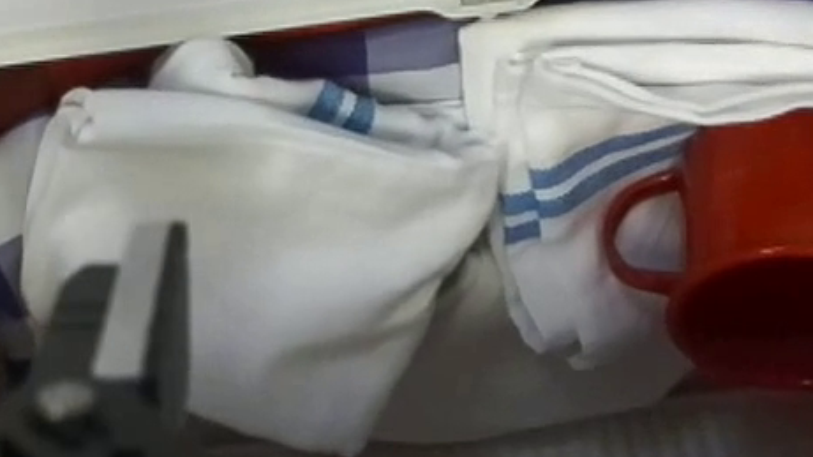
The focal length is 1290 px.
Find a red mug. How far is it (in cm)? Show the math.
Position in the image: (780, 292)
Opposite edges: (746, 384), (758, 122)
Size in the image = sqrt((758 - 746)^2 + (384 - 122)^2) = 262 px
Actual size: about 9.9 cm
Distance = focal length * actual size / size in the image = 1290 * 9.9 / 262 = 48.7 cm
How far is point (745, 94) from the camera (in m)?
0.469
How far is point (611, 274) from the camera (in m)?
0.510
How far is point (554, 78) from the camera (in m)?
0.471
